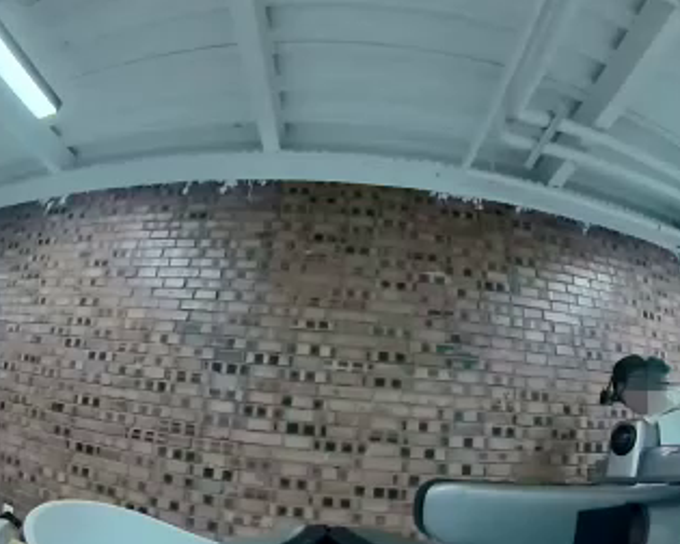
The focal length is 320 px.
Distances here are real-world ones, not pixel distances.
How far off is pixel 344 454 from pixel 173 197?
1.736 meters

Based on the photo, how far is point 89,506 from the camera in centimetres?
87.7

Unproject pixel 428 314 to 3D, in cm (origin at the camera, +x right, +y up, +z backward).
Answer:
(42.5, -19.1, -153.7)

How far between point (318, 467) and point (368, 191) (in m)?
1.469

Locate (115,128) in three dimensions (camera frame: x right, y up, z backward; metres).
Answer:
(-1.534, 1.106, -2.043)

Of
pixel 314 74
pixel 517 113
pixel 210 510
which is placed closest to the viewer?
pixel 210 510

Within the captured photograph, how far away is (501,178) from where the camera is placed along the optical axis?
6.157ft

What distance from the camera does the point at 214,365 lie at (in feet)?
4.582

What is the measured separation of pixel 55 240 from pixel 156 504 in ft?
5.911

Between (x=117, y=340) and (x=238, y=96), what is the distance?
1.573 meters

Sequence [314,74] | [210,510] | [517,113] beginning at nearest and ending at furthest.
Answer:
[210,510] < [517,113] < [314,74]

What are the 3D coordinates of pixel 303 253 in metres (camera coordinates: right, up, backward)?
(-0.185, 0.096, -1.680)

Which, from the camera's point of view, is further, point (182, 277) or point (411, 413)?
point (182, 277)

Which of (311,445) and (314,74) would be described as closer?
(311,445)

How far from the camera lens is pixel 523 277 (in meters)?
1.659

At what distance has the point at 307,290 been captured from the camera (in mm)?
1582

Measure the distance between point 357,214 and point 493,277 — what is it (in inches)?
30.84

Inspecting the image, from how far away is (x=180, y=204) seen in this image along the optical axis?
6.071 feet

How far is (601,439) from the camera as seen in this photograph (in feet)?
4.119

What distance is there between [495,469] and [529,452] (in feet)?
0.648

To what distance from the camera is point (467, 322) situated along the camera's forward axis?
4.995 ft

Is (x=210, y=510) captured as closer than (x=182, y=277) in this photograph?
Yes

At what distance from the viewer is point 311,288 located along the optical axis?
1.588 metres
